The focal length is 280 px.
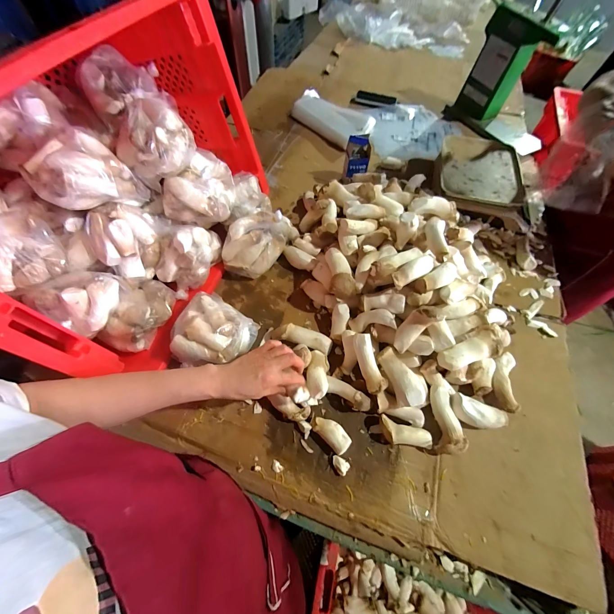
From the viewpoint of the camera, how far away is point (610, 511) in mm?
999

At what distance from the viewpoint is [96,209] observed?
0.497 meters

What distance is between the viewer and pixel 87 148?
0.470m

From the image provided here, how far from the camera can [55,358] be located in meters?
0.369

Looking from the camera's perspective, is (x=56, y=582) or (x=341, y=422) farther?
(x=341, y=422)

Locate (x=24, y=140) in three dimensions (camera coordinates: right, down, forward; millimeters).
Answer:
(-493, -291, 486)

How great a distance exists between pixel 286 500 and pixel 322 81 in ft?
5.119

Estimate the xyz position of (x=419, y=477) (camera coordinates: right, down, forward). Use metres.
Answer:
(0.193, 0.291, 0.476)

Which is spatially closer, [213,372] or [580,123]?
[213,372]

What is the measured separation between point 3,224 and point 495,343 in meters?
0.832

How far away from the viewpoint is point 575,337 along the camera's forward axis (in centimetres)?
156.3

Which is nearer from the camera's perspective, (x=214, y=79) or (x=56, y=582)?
(x=56, y=582)

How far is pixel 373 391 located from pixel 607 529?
1272 millimetres

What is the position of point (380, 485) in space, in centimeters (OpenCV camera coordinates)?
(12.4, 30.2, 47.1)

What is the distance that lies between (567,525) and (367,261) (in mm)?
535

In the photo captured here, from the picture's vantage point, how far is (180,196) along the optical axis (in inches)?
21.58

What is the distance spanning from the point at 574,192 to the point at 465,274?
283 mm

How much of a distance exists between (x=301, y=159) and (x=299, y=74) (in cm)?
65.3

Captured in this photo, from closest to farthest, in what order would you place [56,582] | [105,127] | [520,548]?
1. [56,582]
2. [520,548]
3. [105,127]

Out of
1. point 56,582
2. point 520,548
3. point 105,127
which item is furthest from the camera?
point 105,127

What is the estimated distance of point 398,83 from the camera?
50.25 inches

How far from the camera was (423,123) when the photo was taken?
1.053 m

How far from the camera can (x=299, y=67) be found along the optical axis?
4.273 ft
